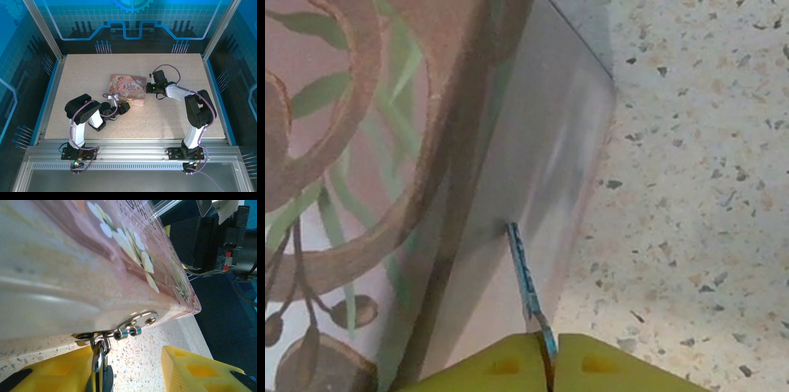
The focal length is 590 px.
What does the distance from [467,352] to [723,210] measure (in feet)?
0.239

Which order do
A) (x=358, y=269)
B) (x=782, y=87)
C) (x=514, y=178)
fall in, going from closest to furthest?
(x=358, y=269), (x=514, y=178), (x=782, y=87)

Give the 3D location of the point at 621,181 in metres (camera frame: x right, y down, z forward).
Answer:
(0.024, -0.004, 0.148)

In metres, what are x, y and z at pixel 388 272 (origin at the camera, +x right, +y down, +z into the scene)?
(-0.017, 0.009, 0.073)

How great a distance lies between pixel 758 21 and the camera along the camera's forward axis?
5.45 inches

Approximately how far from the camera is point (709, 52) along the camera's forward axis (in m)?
0.142

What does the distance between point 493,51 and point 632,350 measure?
0.093m

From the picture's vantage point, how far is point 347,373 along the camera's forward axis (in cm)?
7.3

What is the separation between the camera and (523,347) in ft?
0.287

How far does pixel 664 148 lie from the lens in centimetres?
14.5

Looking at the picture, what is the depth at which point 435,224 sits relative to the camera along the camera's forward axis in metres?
0.077

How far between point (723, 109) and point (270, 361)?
11.1 centimetres

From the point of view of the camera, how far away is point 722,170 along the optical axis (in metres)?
0.139

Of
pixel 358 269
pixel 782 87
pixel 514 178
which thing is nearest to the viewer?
pixel 358 269

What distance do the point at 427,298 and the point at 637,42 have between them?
9.6cm

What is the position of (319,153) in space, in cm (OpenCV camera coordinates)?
(-2.7, -0.6, 7.7)

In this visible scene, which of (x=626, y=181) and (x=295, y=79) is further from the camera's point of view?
(x=626, y=181)

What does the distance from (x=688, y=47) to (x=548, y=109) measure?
0.059m

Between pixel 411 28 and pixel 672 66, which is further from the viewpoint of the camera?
pixel 672 66

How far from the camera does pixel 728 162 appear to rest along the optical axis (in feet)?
0.456

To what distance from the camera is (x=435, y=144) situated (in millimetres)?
73

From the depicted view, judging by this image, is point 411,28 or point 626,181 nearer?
point 411,28

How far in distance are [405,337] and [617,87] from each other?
9.4cm
